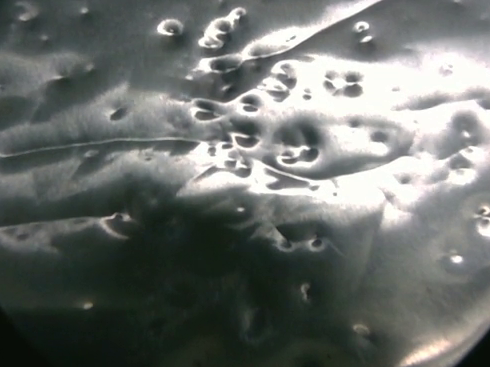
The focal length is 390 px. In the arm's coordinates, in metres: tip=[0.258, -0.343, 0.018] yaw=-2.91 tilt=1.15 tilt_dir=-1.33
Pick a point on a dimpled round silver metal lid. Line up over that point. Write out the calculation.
Dimpled round silver metal lid: pixel (265, 159)
Where the gripper would land: (245, 182)
Gap right in the image ≈ 0.006 m
Gap up in the image ≈ -0.010 m, ignoring height (the point only appears above the landing spot because of the viewpoint)
Image right, in the arm's axes = (cos(yaw), sin(yaw)) = (cos(-2.91), sin(-2.91)) = (-0.973, -0.230)
Image up, in the arm's axes = (-sin(yaw), cos(yaw)) = (0.230, -0.973)
Move = gap right * image right + gap up * image up = 0.006 * (-0.973, -0.230) + (-0.010) * (0.230, -0.973) = (-0.008, 0.008) m
New position = tip + move = (0.258, -0.343) + (-0.008, 0.008) = (0.250, -0.335) m
Distance to move = sqrt((-0.008)^2 + 0.008^2) = 0.011 m
Lined up to begin with (within 0.02 m)? 0.011 < 0.02, so yes
